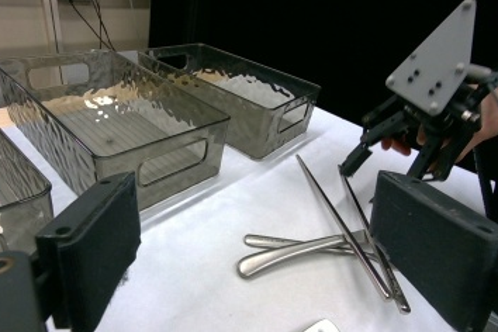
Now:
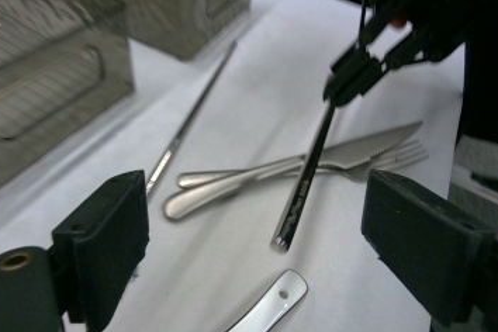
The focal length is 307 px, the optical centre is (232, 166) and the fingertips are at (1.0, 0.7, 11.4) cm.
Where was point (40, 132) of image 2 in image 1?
[160, 186]
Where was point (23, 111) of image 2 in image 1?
[151, 171]
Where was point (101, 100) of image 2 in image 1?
[198, 176]
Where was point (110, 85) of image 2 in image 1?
[204, 166]
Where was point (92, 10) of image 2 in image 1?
[207, 117]
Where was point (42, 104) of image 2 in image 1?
[163, 169]
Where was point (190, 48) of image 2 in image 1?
[261, 151]
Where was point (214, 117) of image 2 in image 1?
[275, 200]
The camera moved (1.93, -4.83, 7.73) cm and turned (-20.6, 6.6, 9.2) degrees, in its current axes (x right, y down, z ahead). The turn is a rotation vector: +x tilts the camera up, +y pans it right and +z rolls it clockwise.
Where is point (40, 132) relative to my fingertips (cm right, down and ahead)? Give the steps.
Same point in image 1: (160, 186)
Lens distortion: small
With the camera's turn undone = (160, 186) rotated by (20.6, -6.6, -9.2) degrees = (113, 87)
Shift in x = 113 - 40 = 73 px
Pixels from centre = 113 - 232 = -119 px
Depth = (focal length * move right - pixels from centre * move ahead) / shift = (307 * 1.93 - (-119) * 7.73) / 73 = (592.51 - (-919.87)) / 73 = 1512.38 / 73 = 20.7 cm
Right of the camera ~ -13.1 cm
Down from the camera ~ -2.3 cm
From the fingertips = (right, down, depth) - fingertips = (-13.1, -2.3, 20.7) - (1.0, 0.7, 11.4) = (-14.1, -3.0, 9.3) cm
Between the fingers? no
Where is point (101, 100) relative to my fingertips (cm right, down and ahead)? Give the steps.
Same point in image 1: (198, 176)
Lens distortion: small
With the camera's turn undone = (198, 176) rotated by (20.6, -6.6, -9.2) degrees = (151, 70)
Shift in x = 151 - 101 = 50 px
Pixels from centre = 151 - 232 = -81 px
Depth = (focal length * move right - pixels from centre * move ahead) / shift = (307 * 1.93 - (-81) * 7.73) / 50 = (592.51 - (-626.13)) / 50 = 1218.64 / 50 = 24.4 cm
Right of the camera = (x - centre x) * depth / focal length = (101 - 232) * 24.4 / 307 = -10.4 cm
Down from the camera = (y - centre y) * depth / focal length = (100 - 166) * 24.4 / 307 = -5.2 cm
From the fingertips = (right, down, depth) - fingertips = (-10.4, -5.2, 24.4) - (1.0, 0.7, 11.4) = (-11.4, -5.9, 13.0) cm
Between the fingers? no
